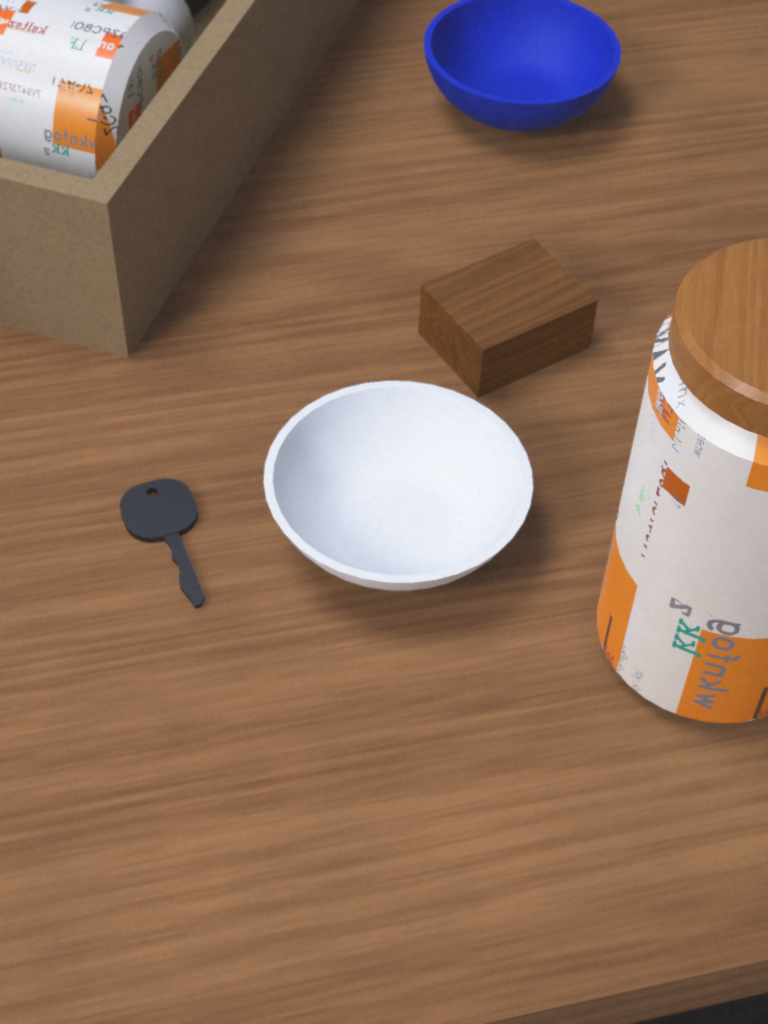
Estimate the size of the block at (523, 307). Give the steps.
Actual size ≈ 6.1 cm
Endpoints: (433, 348), (579, 283)
Size in pixels = √((579 − 433)² + (348 − 283)²) = 160 px
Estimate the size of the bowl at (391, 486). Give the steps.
Actual size ≈ 9.1 cm
Endpoints: (264, 486), (532, 486)
Size in pixels = 532 − 264 = 268 px
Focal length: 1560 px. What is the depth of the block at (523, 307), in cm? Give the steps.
Depth = focal length × actual size / size in pixels = 1560 × 6.1 / 160 = 59.5 cm
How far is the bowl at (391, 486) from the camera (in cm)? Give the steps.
Depth = focal length × actual size / size in pixels = 1560 × 9.1 / 268 = 53.0 cm
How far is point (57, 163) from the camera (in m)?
0.608
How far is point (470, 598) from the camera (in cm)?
53.2
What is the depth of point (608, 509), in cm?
56.0
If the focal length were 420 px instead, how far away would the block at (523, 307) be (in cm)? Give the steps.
Depth = focal length × actual size / size in pixels = 420 × 6.1 / 160 = 16.0 cm
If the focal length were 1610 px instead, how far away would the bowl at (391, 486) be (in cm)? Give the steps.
Depth = focal length × actual size / size in pixels = 1610 × 9.1 / 268 = 54.7 cm
